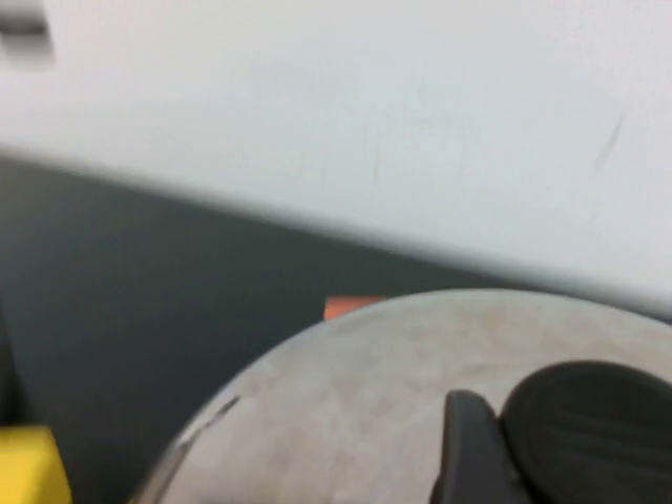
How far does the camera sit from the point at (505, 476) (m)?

0.083 m

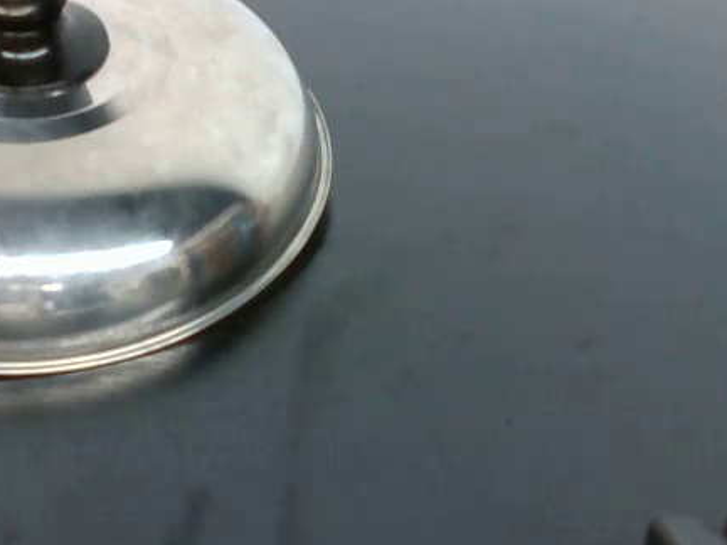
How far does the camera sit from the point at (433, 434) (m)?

0.268 m

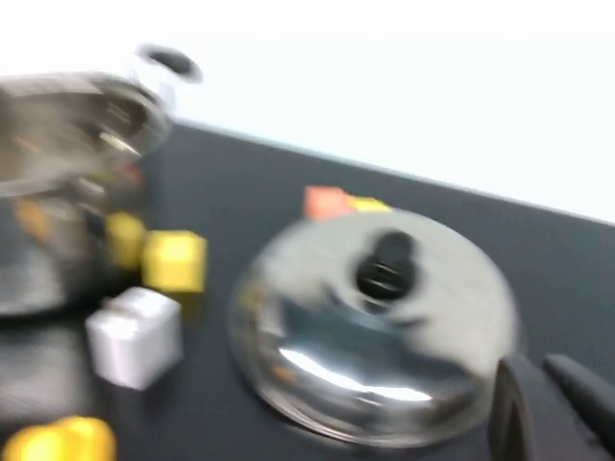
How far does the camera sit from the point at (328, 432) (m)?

0.354 m

